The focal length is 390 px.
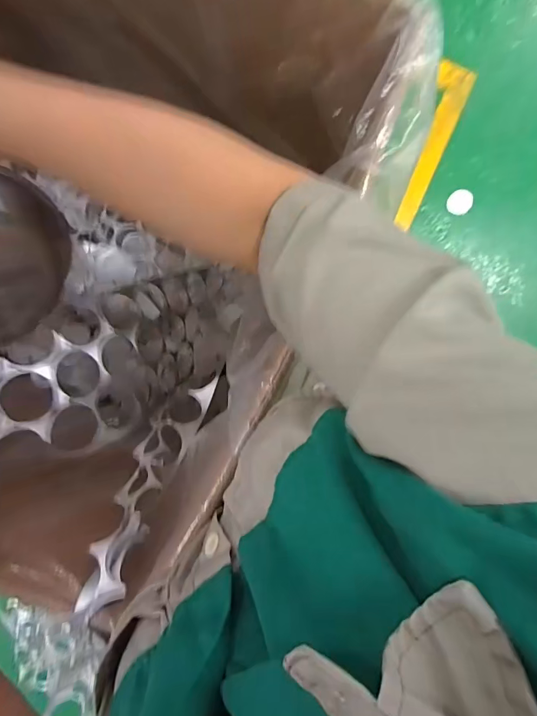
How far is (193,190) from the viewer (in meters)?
0.257

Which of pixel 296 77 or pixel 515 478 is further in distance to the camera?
pixel 296 77

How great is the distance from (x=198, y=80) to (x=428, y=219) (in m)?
0.732

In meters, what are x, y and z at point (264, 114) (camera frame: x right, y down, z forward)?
(-0.004, -0.272, 0.443)

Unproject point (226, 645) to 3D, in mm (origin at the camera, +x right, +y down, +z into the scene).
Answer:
(-20, 137, 183)

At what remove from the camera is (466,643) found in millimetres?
116

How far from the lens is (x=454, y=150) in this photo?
99.0 centimetres

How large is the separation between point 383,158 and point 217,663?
0.317m

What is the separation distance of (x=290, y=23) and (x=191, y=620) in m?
0.451

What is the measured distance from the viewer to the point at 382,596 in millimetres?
141

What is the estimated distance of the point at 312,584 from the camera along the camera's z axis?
0.173m

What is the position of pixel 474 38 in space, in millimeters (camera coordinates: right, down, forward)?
(474, -735, 919)

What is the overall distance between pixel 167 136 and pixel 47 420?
0.290m

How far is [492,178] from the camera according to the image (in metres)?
0.992

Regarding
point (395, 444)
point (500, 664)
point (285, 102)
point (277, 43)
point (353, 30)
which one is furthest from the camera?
point (285, 102)

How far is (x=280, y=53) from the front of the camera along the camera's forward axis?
369 mm

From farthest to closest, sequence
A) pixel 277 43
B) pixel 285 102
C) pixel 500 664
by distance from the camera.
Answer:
pixel 285 102 > pixel 277 43 > pixel 500 664

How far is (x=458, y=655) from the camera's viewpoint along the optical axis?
11.7 cm

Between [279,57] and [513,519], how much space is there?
42.1 cm

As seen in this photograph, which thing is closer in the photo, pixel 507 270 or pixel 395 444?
pixel 395 444

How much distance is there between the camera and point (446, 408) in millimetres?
140

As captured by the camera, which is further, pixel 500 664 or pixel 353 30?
pixel 353 30

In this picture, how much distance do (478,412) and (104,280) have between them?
77.3 centimetres
